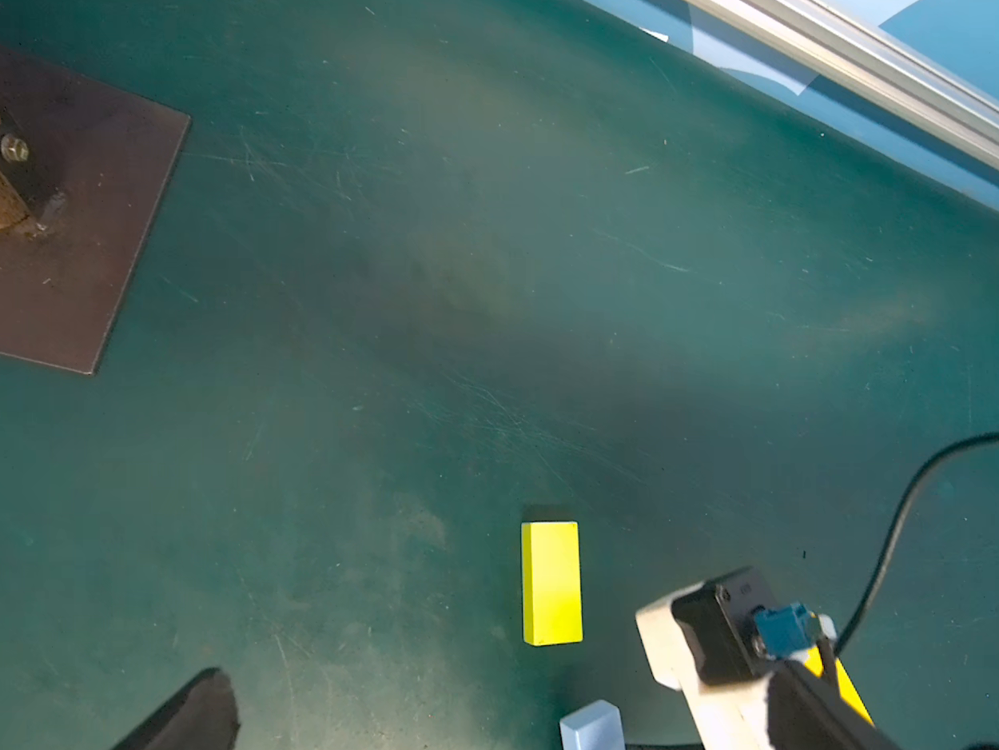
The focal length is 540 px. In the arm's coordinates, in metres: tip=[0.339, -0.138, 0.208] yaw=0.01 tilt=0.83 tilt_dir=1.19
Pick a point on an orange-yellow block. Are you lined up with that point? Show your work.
Orange-yellow block: at (548, 540)
Where the gripper would land if lowered vertically: (355, 570)
Gap right in the picture ≈ 0.099 m
Gap up in the picture ≈ 0.012 m
Picture right, in the arm's axes = (cos(yaw), sin(yaw)) = (cos(0.01), sin(0.01)) = (1.000, 0.010)
Picture up, in the arm's axes = (-sin(yaw), cos(yaw)) = (-0.010, 1.000)
Move = gap right · picture right + gap up · picture up = 0.099 · (1.000, 0.010) + 0.012 · (-0.010, 1.000) = (0.099, 0.013) m
Target = tip + move = (0.339, -0.138) + (0.099, 0.013) = (0.438, -0.125) m
Distance to move = √(0.099² + 0.013²) = 0.100 m
Lined up (within 0.02 m)? 0.100 ≥ 0.02, so no
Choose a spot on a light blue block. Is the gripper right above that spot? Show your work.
Light blue block: at (591, 730)
Where the gripper would land if lowered vertically: (355, 570)
Gap right in the picture ≈ 0.114 m
Gap up in the picture ≈ -0.071 m
Picture right, in the arm's axes = (cos(yaw), sin(yaw)) = (cos(0.01), sin(0.01)) = (1.000, 0.010)
Picture up, in the arm's axes = (-sin(yaw), cos(yaw)) = (-0.010, 1.000)
Move = gap right · picture right + gap up · picture up = 0.114 · (1.000, 0.010) + (-0.071) · (-0.010, 1.000) = (0.115, -0.070) m
Target = tip + move = (0.339, -0.138) + (0.115, -0.070) = (0.454, -0.208) m
Distance to move = √(0.115² + (-0.070)²) = 0.135 m
Lined up (within 0.02 m)? 0.135 ≥ 0.02, so no
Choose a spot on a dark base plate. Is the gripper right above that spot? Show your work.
Dark base plate: at (10, 293)
Where the gripper would land if lowered vertically: (355, 570)
Gap right in the picture ≈ -0.160 m
Gap up in the picture ≈ 0.115 m
Picture right, in the arm's axes = (cos(yaw), sin(yaw)) = (cos(0.01), sin(0.01)) = (1.000, 0.010)
Picture up, in the arm's axes = (-sin(yaw), cos(yaw)) = (-0.010, 1.000)
Move = gap right · picture right + gap up · picture up = -0.160 · (1.000, 0.010) + 0.115 · (-0.010, 1.000) = (-0.161, 0.113) m
Target = tip + move = (0.339, -0.138) + (-0.161, 0.113) = (0.178, -0.025) m
Distance to move = √((-0.161)² + 0.113²) = 0.197 m
Lined up (within 0.02 m)? 0.197 ≥ 0.02, so no
